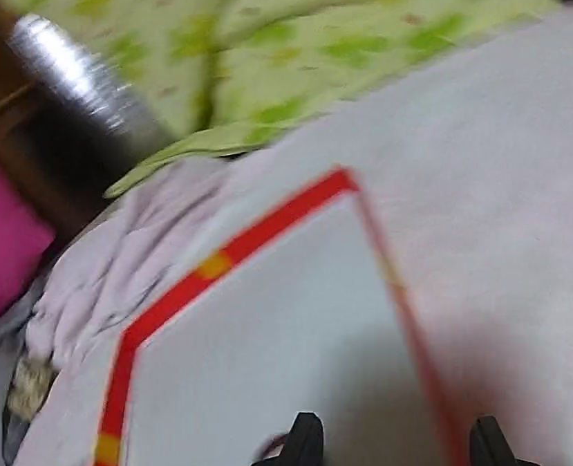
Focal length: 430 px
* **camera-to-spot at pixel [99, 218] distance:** 78.0 cm
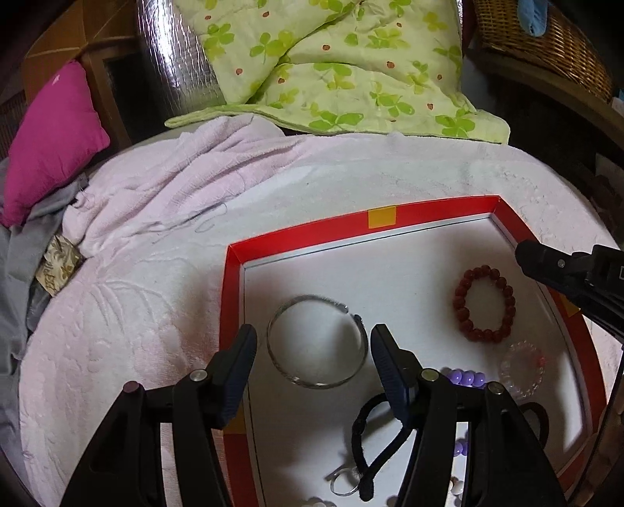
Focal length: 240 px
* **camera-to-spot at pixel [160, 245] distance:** 26.2 cm
